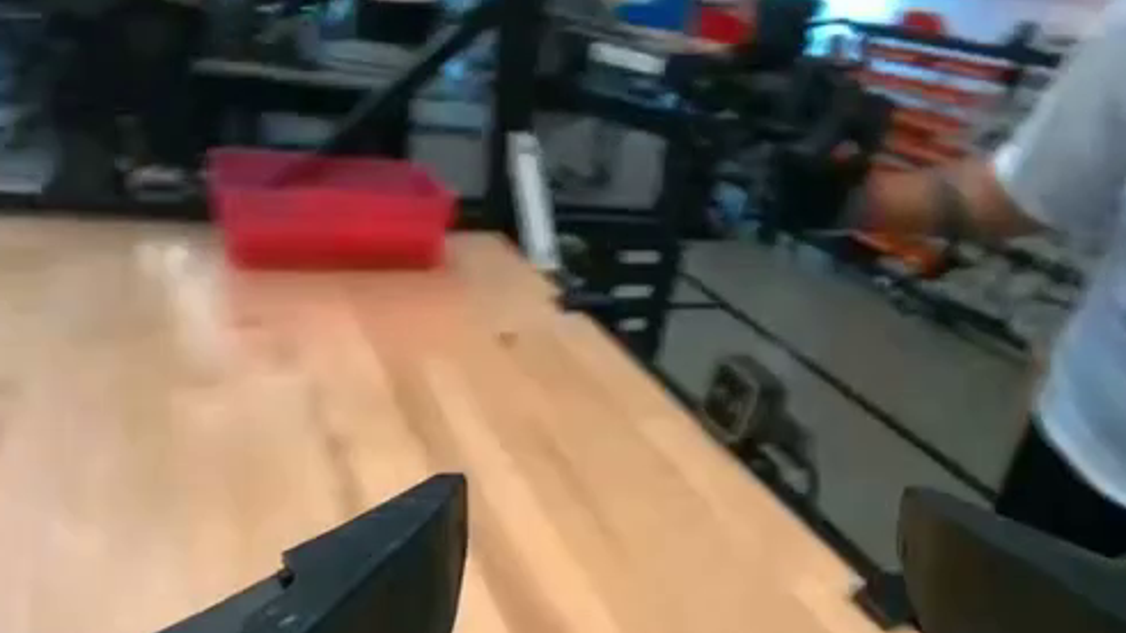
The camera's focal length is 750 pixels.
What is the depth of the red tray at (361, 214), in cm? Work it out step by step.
Real size: about 18.7 cm
Opposite edges: (214, 208), (455, 208)
Size in the image = 455 - 214 = 241 px
Distance from the camera = focal length * real size / size in the image = 750 * 18.7 / 241 = 58.2 cm
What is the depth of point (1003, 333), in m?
3.29
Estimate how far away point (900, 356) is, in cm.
312.2
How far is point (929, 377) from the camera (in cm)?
296.6
